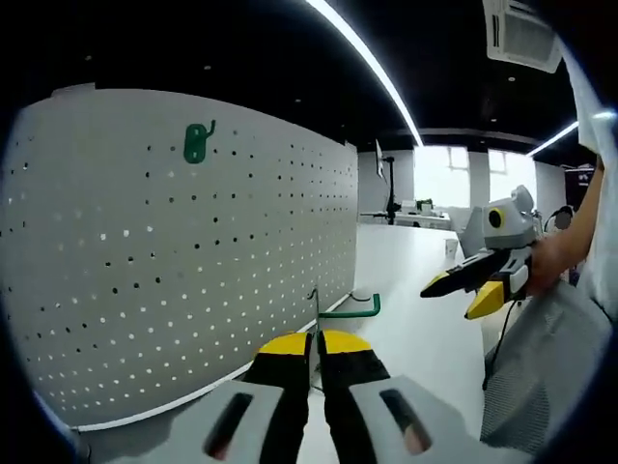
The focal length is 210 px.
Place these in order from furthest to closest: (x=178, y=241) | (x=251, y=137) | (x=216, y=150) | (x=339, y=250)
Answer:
(x=339, y=250)
(x=251, y=137)
(x=216, y=150)
(x=178, y=241)

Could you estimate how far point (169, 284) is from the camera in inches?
6.73

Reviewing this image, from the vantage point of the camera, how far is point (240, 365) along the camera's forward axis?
25.3 cm

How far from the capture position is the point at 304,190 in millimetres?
333

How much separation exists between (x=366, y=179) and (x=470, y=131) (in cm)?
320.6

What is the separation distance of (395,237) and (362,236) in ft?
0.765

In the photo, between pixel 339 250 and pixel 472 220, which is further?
pixel 472 220

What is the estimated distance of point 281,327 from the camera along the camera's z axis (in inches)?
12.63

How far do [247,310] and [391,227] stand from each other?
174.2 centimetres

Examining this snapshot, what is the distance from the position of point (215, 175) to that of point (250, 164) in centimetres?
5.2

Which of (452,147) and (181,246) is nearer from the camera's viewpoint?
(181,246)

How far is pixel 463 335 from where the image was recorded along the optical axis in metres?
0.293

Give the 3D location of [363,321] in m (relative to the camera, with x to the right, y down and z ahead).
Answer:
(0.112, 0.183, 0.403)

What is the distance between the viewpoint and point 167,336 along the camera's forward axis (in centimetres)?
16.5

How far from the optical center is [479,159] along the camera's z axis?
12.495ft

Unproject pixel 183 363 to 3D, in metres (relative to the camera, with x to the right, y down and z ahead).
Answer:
(-0.157, 0.157, 0.178)

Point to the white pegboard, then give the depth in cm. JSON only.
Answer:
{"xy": [174, 271], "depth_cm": 17.5}

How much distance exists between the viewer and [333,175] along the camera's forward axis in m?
0.399

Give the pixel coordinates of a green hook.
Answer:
(351, 314)
